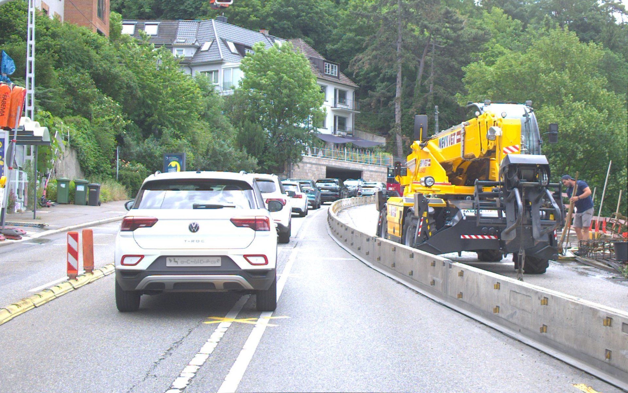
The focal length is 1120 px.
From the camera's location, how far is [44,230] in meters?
28.1

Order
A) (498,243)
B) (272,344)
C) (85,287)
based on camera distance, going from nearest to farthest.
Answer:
(272,344)
(85,287)
(498,243)

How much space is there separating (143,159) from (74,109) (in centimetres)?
1448

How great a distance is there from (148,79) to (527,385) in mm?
57918

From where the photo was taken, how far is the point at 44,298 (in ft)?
42.9

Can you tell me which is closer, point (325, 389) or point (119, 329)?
point (325, 389)

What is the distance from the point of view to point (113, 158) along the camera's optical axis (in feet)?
190

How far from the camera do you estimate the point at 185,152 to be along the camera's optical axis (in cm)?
6510

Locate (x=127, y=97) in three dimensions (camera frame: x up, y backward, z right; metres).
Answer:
(5.36, -63.84, -10.50)

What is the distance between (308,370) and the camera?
8.87m

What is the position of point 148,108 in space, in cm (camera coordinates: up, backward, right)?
(497, -6685, -971)

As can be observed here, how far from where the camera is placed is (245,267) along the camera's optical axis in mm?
11324

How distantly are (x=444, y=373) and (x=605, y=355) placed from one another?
1288mm

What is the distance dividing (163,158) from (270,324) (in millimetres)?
53349

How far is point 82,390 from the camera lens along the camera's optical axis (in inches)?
314

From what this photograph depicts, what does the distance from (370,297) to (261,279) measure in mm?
3224

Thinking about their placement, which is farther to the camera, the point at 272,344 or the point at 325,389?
the point at 272,344

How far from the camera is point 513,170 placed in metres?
16.5

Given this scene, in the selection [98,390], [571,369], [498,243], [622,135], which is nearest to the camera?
[98,390]

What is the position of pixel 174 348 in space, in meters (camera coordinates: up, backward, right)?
(-1.36, -9.84, -1.21)

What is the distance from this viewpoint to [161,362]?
9.10 m

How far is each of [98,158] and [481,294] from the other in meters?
45.4
